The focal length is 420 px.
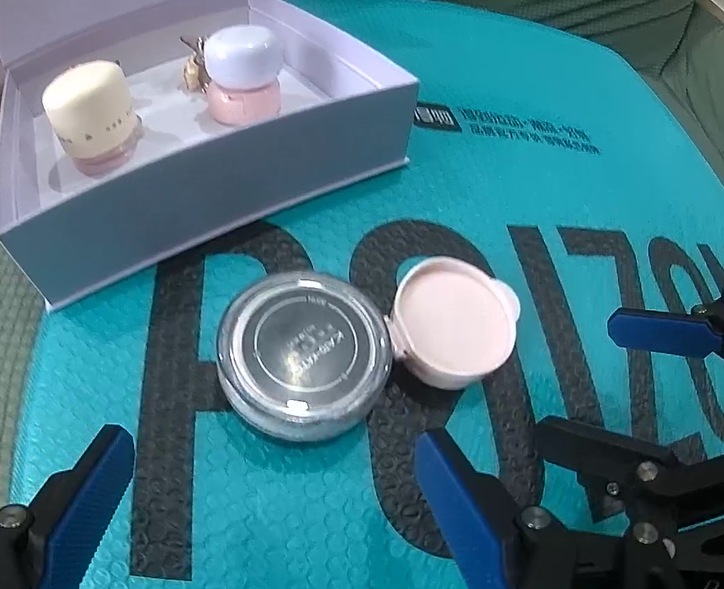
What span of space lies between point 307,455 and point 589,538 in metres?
0.11

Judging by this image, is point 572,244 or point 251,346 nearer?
point 251,346

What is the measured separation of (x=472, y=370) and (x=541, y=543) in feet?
0.33

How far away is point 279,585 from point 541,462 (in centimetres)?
12.3

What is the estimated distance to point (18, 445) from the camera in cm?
13.1

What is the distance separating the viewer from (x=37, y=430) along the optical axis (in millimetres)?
136

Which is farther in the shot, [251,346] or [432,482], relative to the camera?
[251,346]

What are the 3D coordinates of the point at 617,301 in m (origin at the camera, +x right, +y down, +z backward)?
(0.162, 0.002, -0.230)

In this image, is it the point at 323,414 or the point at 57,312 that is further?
the point at 57,312

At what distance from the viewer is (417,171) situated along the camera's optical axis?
10.03 inches

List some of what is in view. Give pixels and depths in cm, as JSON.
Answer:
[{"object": "open lavender gift box", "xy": [221, 195], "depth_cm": 18.6}, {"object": "cream-capped jar", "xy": [91, 114], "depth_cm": 18.3}, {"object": "lilac-capped pink jar", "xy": [242, 71], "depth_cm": 22.0}, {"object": "silver lid", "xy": [303, 358], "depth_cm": 14.8}]

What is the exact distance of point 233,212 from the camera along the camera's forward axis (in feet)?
0.65

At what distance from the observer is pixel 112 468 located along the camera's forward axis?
0.09 metres

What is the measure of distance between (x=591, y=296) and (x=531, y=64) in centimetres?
30.7

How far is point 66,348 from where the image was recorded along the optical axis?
0.520ft

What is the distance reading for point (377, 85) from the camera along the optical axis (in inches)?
9.17

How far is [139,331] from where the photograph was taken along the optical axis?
0.559ft

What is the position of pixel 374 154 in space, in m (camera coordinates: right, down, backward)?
(0.009, -0.078, -0.229)
